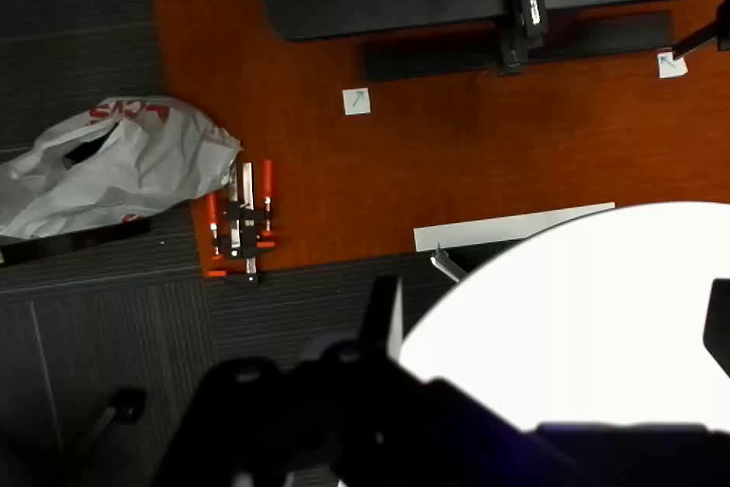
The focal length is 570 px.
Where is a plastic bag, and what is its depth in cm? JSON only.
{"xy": [124, 163], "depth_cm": 89.6}
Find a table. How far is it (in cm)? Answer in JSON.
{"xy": [643, 264], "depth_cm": 47.6}
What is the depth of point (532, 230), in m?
1.237
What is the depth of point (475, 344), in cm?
47.6
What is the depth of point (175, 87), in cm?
116.7
